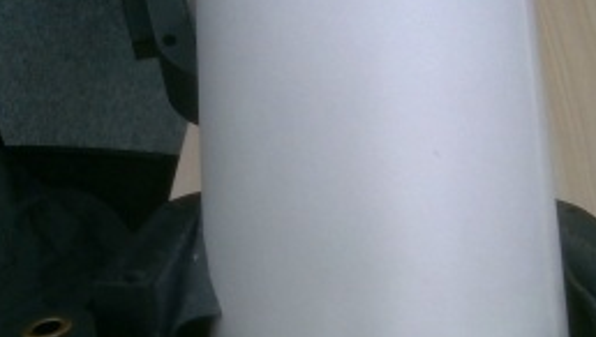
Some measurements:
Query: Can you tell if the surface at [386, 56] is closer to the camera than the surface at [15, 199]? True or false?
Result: True
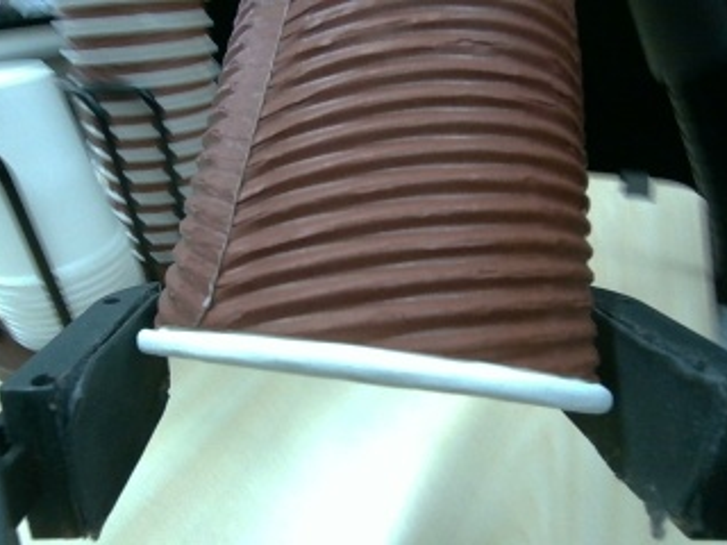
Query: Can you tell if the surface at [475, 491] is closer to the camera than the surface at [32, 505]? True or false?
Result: False
